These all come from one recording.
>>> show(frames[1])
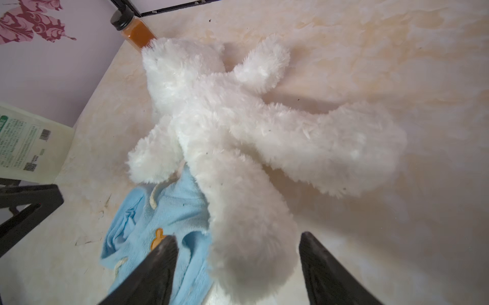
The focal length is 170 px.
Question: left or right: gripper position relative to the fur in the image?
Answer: Left

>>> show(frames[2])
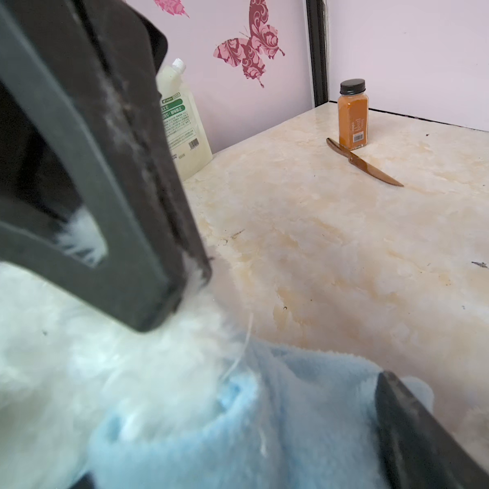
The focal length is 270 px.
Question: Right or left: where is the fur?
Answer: Left

